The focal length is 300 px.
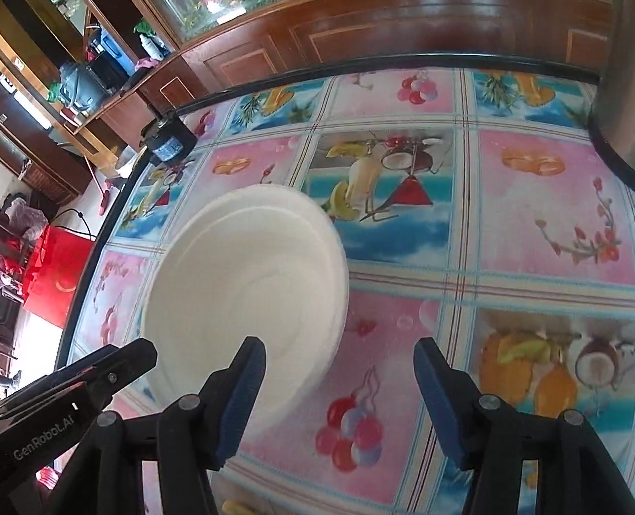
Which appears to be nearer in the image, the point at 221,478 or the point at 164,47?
the point at 221,478

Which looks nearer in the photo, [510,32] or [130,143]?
[510,32]

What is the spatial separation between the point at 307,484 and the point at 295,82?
41.2 centimetres

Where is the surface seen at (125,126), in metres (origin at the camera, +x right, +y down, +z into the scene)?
(-0.985, -0.661, 1.216)

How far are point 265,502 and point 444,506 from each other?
11.1 centimetres

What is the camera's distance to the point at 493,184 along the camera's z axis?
18.7cm

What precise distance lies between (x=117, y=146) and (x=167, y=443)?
2211 mm

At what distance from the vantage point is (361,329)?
0.589 feet

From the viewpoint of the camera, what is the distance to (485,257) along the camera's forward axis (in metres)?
0.168

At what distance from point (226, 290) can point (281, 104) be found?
0.231 metres

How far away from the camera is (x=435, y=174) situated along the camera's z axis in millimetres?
208

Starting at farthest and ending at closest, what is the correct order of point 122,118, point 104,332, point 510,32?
1. point 122,118
2. point 510,32
3. point 104,332

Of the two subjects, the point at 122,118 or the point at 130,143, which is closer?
the point at 122,118

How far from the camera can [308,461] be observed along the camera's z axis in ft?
0.503

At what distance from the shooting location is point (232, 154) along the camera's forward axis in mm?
318

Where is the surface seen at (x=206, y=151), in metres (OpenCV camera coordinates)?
(-0.140, -0.133, 0.347)

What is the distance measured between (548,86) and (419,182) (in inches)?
7.62

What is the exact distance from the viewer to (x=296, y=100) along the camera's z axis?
1.038 ft

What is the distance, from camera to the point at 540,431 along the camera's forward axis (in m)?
0.057

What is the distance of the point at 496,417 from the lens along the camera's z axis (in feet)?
0.204

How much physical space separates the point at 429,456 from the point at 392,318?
8.6cm

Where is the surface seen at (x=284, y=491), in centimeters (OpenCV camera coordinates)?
(-2.3, 14.6, 14.8)

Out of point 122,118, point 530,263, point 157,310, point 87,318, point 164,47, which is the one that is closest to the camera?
point 530,263
